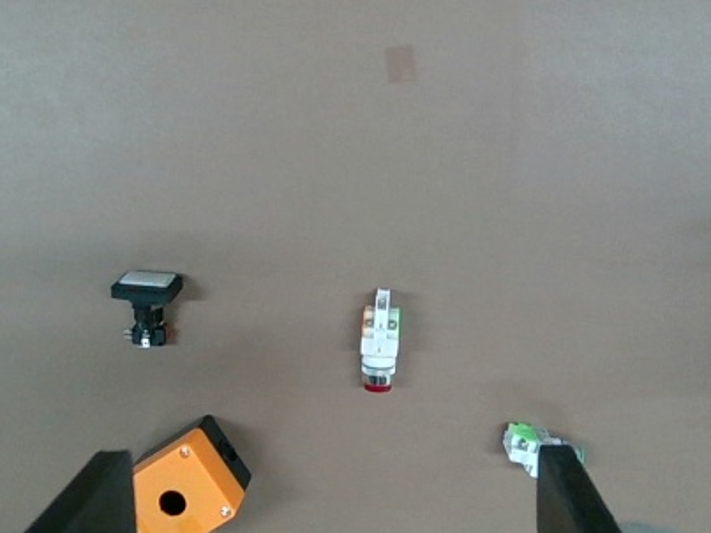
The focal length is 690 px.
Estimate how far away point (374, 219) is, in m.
0.578
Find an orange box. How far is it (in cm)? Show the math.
Location: (187, 487)
Endpoints: (157, 449), (211, 530)
Size in pixels = √((211 - 157)² + (530 - 449)²) = 97 px
Actual size ≈ 7.7 cm
Distance from the camera = focal length · actual size / size in pixels = 690 · 7.7 / 97 = 54.8 cm
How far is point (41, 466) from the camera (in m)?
0.605
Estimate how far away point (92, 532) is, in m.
0.129
